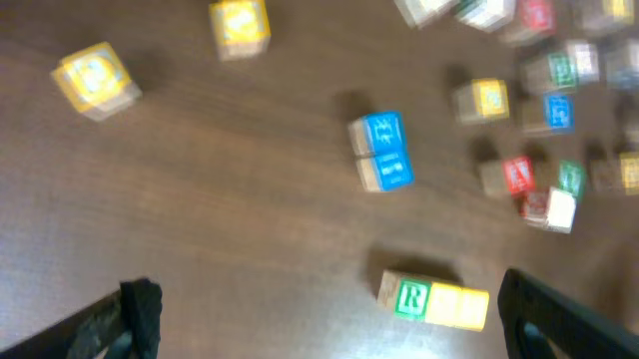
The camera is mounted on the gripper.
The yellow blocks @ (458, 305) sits 28.0 cm from the camera.
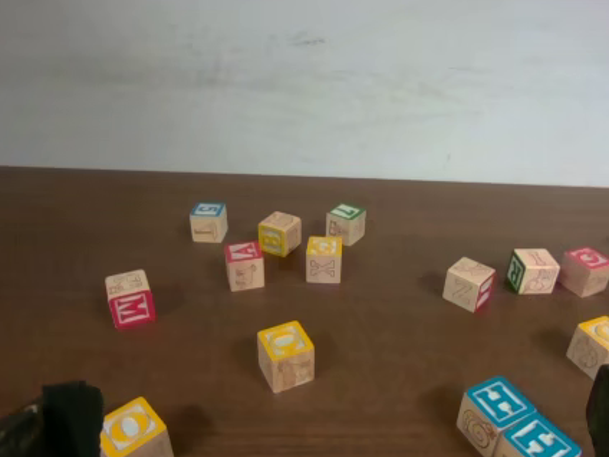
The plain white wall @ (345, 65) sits 56.6 cm from the camera.
